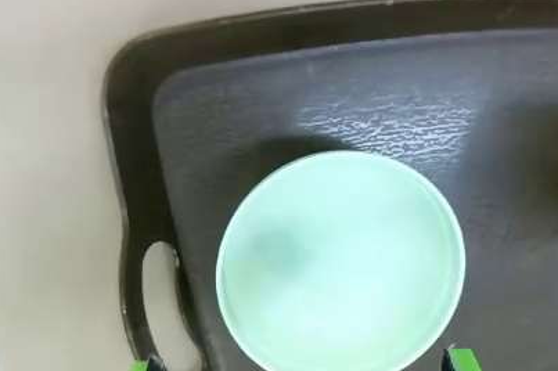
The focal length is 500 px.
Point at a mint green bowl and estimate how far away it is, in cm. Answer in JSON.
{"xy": [341, 263], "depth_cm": 26.3}
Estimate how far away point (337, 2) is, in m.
0.224
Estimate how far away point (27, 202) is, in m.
0.242
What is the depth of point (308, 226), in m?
0.256
